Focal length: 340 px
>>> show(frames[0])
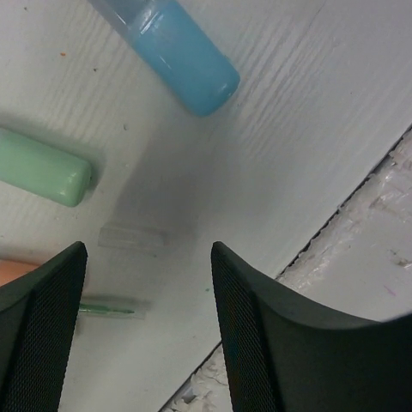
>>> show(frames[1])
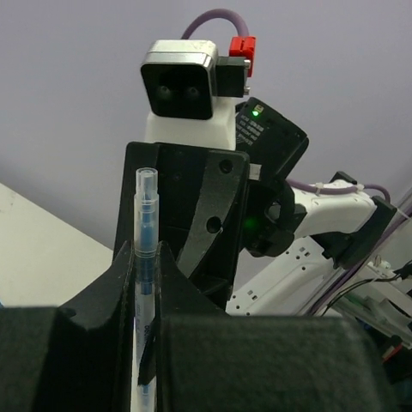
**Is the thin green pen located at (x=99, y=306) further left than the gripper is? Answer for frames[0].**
yep

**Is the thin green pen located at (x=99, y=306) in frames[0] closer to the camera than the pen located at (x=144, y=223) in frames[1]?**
nope

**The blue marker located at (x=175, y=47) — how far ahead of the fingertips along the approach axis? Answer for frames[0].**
4.8 cm

